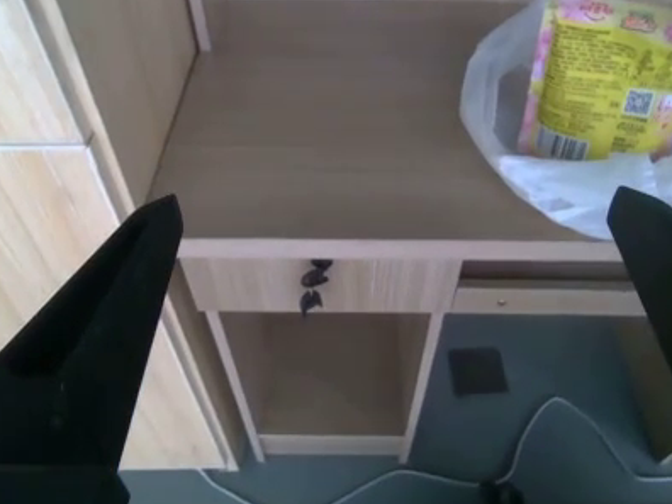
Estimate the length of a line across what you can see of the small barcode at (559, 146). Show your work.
Actual size ≈ 4.6 cm
Edges: (539, 139), (584, 155)
Apparent size = √((584 − 539)² + (155 − 139)²) = 48 px
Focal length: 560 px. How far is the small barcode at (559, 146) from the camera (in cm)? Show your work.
Depth = focal length × actual size / apparent size = 560 × 4.6 / 48 = 53.7 cm
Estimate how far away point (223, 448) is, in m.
0.92
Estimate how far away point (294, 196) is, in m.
0.56
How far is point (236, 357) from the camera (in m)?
0.77
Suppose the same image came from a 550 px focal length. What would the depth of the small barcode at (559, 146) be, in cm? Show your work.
Depth = focal length × actual size / apparent size = 550 × 4.6 / 48 = 52.7 cm
